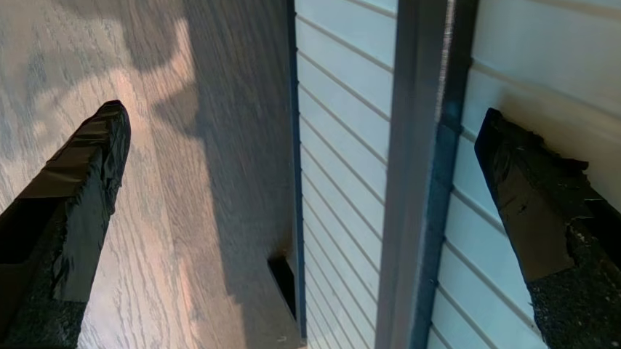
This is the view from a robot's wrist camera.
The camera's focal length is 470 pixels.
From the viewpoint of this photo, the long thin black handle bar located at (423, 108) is 153 millimeters away.
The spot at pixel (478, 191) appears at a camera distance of 149 millimeters.
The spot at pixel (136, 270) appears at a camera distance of 452 millimeters.
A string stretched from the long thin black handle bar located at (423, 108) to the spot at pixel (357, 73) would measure 63 millimeters.
